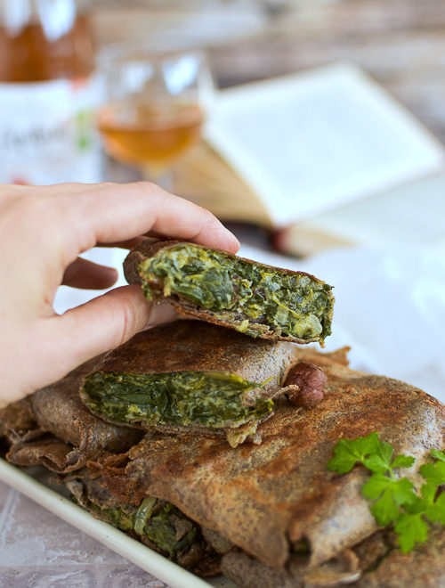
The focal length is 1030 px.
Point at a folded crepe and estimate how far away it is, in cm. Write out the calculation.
Position in the image: (191, 380)
Opposite edges: (83, 386), (284, 377)
Span in pixels = sqrt((284 - 83)**2 + (386 - 377)**2) = 201 px
Real span ~ 7.4 cm
Distance from the camera = focal length * real span / span in pixels = 1030 * 7.4 / 201 = 37.9 cm
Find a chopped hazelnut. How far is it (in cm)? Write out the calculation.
Position in the image: (305, 384)
Opposite edges: (303, 405), (308, 362)
Span in pixels = sqrt((308 - 303)**2 + (405 - 362)**2) = 43 px
Real span ~ 1.6 cm
Distance from the camera = focal length * real span / span in pixels = 1030 * 1.6 / 43 = 38.3 cm
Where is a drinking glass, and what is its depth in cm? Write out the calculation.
Position in the image: (153, 107)
Opposite edges: (144, 175), (160, 53)
Span in pixels = sqrt((160 - 144)**2 + (175 - 53)**2) = 123 px
Real span ~ 8.3 cm
Distance from the camera = focal length * real span / span in pixels = 1030 * 8.3 / 123 = 69.5 cm
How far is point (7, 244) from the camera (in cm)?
34.6
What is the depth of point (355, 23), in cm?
90.5
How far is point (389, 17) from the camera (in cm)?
90.9
